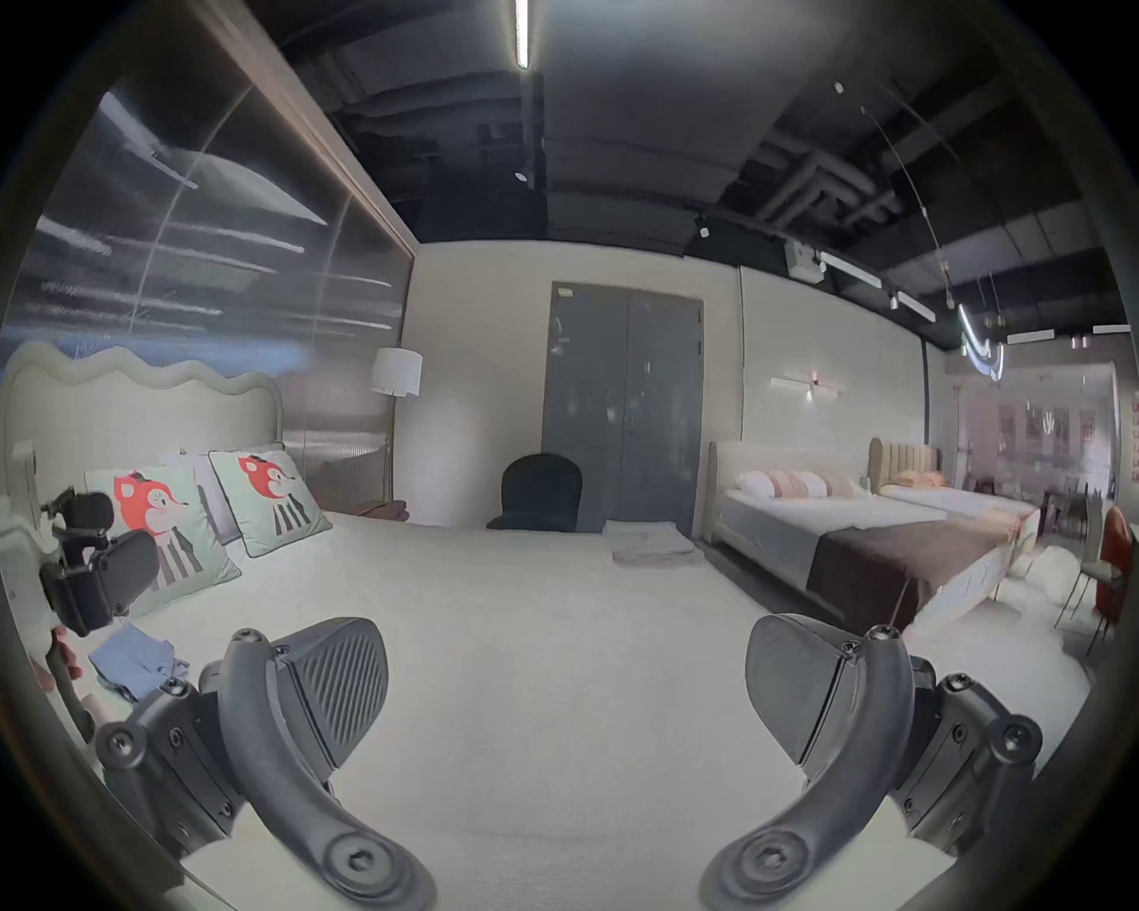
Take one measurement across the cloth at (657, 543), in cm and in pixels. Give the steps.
Actual size ≈ 31.2 cm
Edge pixels: (606, 542), (694, 545)
Apparent size = √((694 - 606)² + (545 - 542)²) = 88 px
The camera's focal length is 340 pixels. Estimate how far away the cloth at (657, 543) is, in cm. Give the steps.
Distance from the camera = focal length · actual size / apparent size = 340 · 31.2 / 88 = 120.5 cm
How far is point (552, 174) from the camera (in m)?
1.818
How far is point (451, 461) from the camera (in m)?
2.780
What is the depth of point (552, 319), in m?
2.794
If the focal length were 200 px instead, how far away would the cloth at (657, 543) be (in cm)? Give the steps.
Distance from the camera = focal length · actual size / apparent size = 200 · 31.2 / 88 = 70.9 cm
